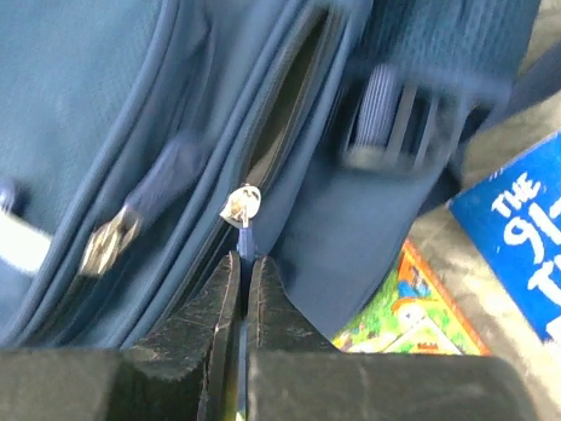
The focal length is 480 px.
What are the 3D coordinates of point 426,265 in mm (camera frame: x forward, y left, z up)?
(230, -70, -26)

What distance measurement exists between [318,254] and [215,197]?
4.4 centimetres

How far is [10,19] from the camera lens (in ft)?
0.589

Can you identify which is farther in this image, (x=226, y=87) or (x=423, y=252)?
(x=423, y=252)

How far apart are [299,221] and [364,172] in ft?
0.092

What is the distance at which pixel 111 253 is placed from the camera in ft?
0.485

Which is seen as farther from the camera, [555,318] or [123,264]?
[555,318]

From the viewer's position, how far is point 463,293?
0.232 meters

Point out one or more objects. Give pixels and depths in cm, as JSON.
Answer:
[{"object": "dark open slit", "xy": [294, 91], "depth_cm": 14.2}, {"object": "silver slider", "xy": [244, 206], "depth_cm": 13.9}]

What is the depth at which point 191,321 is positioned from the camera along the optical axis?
3.61 inches

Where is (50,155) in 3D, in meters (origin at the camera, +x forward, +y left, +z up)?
(0.157, 0.078, 0.018)

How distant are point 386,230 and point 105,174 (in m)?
0.095

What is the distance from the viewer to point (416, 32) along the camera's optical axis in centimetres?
15.3

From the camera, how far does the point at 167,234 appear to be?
0.155m

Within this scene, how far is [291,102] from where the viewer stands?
0.465ft

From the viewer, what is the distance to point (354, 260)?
173 millimetres

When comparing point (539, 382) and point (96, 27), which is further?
point (539, 382)

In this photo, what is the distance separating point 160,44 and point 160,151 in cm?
3.3
